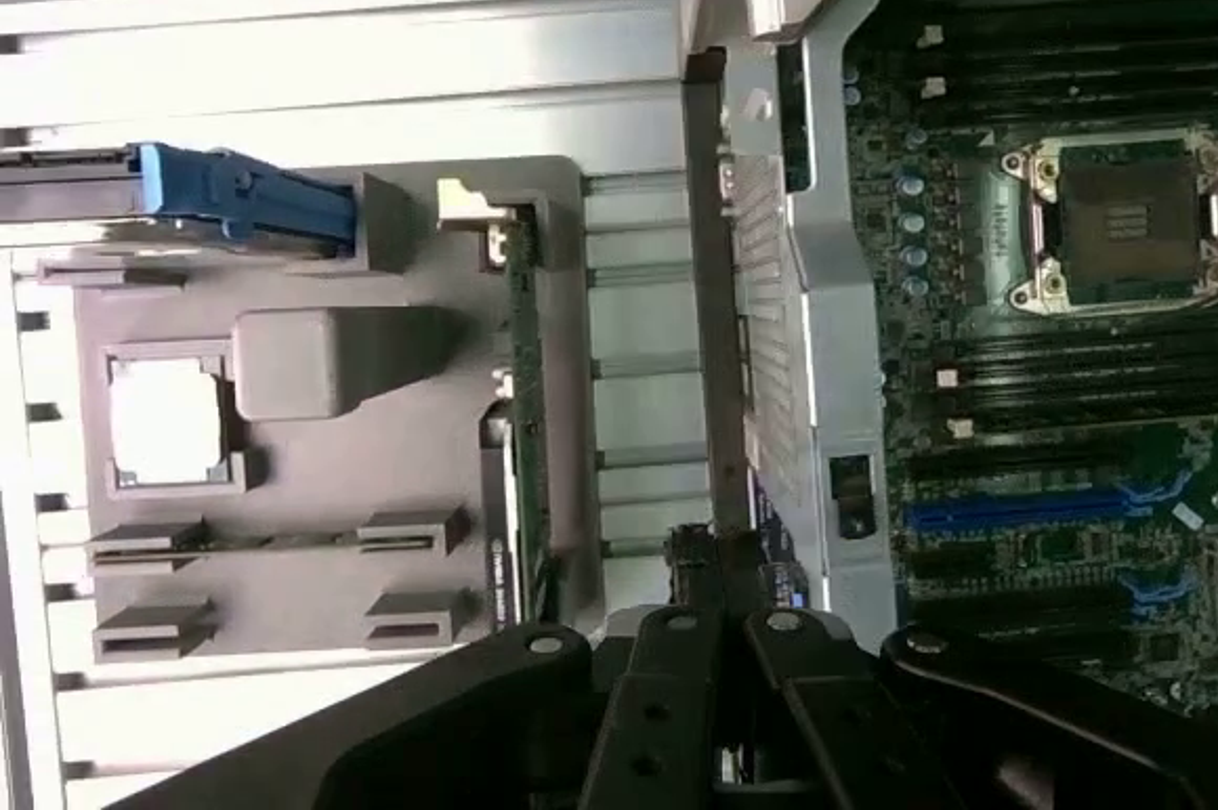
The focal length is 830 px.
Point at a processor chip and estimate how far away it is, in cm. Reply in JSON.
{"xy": [1126, 212], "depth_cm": 34.1}
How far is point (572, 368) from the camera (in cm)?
35.5
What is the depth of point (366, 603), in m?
0.35
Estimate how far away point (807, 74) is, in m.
0.21
